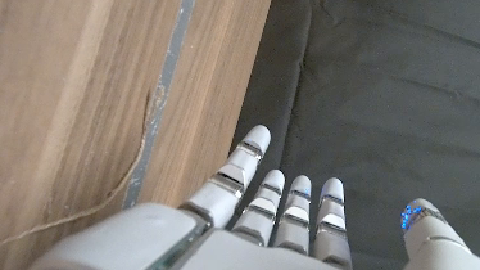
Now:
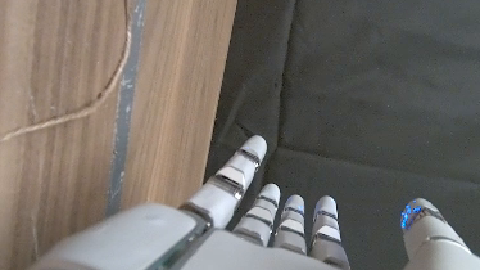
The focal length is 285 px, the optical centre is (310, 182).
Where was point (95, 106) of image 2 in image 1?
[104, 203]
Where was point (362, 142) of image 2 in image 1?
[355, 229]
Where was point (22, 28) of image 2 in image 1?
[56, 145]
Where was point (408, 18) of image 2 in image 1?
[392, 121]
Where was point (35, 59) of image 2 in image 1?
[61, 168]
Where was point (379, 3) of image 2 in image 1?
[365, 109]
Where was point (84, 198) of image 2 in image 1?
out of view
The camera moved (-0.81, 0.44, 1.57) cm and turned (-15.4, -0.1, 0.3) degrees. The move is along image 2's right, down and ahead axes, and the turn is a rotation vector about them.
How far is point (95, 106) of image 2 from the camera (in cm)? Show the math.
Same point in image 1: (104, 203)
Lens distortion: small, but non-square pixels can throw off triangulation
Estimated depth ≈ 16.1 cm
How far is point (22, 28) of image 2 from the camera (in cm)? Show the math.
Same point in image 1: (56, 145)
Lens distortion: small, but non-square pixels can throw off triangulation
Estimated depth ≈ 11.4 cm
